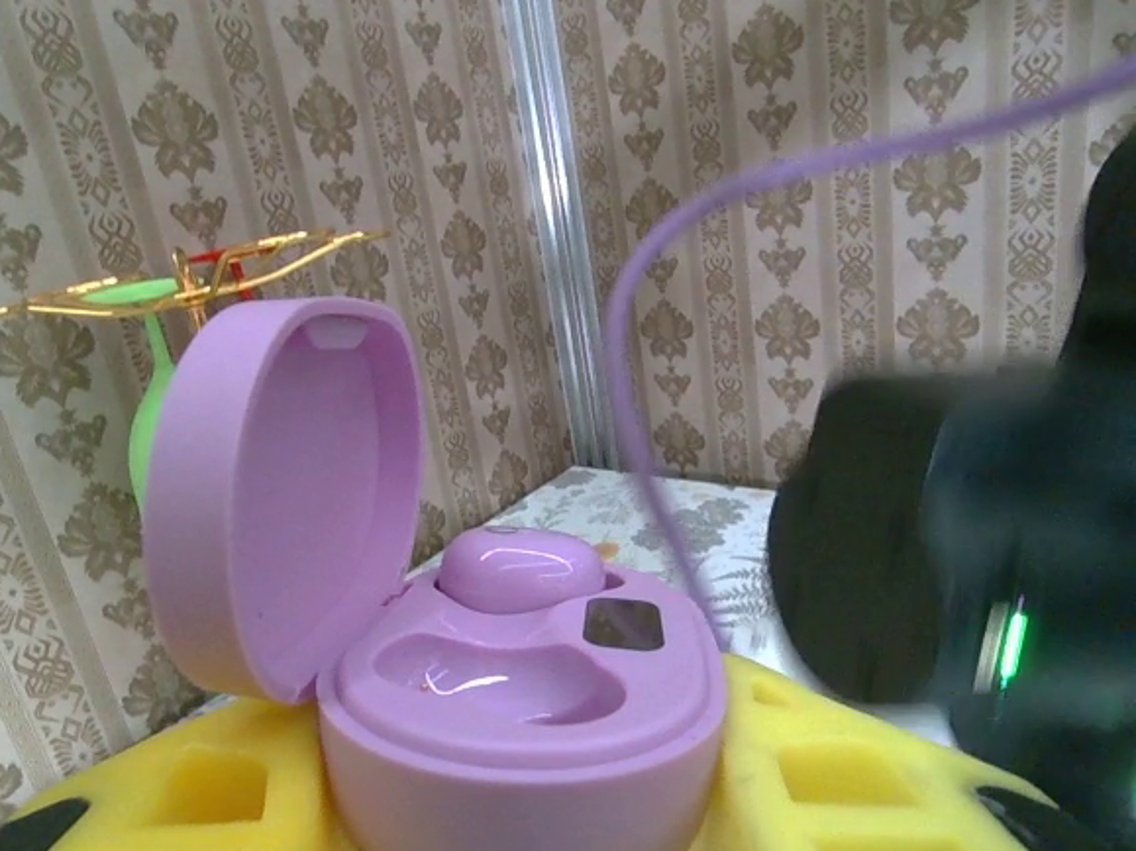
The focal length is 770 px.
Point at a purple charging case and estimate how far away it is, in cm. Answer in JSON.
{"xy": [528, 751], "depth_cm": 5.7}
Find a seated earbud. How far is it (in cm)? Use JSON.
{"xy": [501, 569], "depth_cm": 8.9}
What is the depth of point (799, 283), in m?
0.761
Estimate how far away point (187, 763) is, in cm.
6.7
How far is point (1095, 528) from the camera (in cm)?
13.6
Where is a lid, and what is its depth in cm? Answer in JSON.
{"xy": [283, 485], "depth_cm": 7.9}
